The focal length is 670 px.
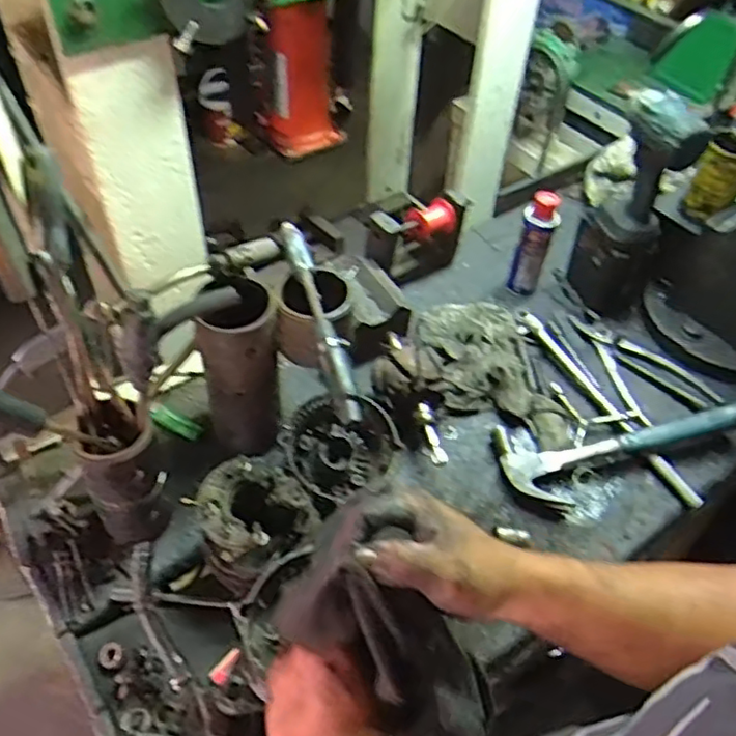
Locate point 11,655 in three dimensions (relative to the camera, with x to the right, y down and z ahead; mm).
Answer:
(-797, 644, 1489)

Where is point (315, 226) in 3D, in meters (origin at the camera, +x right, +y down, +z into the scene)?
(-0.105, -0.284, 1.337)

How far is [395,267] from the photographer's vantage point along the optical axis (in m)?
1.066

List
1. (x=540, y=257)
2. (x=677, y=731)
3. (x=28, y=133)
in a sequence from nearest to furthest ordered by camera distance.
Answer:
1. (x=677, y=731)
2. (x=28, y=133)
3. (x=540, y=257)

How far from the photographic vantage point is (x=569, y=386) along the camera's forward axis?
0.963m

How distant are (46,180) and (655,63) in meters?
1.430

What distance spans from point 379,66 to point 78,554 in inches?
43.55

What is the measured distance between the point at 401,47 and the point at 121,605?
1186mm

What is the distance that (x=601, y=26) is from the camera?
5.881 ft

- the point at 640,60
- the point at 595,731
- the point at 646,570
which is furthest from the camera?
the point at 640,60

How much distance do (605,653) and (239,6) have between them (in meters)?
0.776

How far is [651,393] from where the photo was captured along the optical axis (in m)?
0.967

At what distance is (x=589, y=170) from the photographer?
1258 millimetres

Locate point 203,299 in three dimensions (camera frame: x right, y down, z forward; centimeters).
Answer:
(-15.9, -6.7, 64.3)

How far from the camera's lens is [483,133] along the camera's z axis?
121.4 centimetres

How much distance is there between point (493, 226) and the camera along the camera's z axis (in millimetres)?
1214

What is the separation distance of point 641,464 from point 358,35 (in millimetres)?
915

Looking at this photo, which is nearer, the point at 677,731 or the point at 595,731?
the point at 677,731

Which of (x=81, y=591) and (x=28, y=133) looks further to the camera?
(x=81, y=591)

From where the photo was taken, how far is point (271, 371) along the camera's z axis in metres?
0.777

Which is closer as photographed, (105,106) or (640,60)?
(105,106)

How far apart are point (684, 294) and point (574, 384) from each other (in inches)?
8.37

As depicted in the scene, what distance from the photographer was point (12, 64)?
972mm
